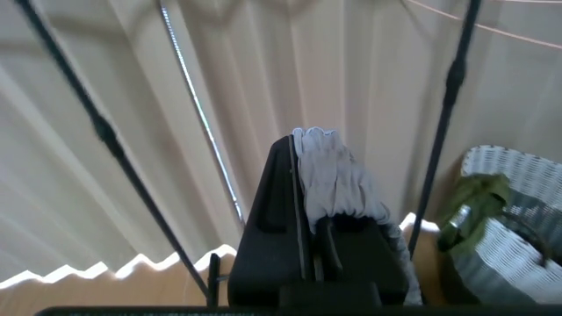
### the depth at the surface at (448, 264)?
Approximately 966 millimeters.

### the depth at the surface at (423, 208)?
Approximately 864 millimeters.

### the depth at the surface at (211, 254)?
Approximately 1282 millimeters.

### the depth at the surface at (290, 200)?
Approximately 92 millimeters.

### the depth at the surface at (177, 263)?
Approximately 1309 millimeters.

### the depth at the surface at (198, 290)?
Approximately 1207 millimeters.

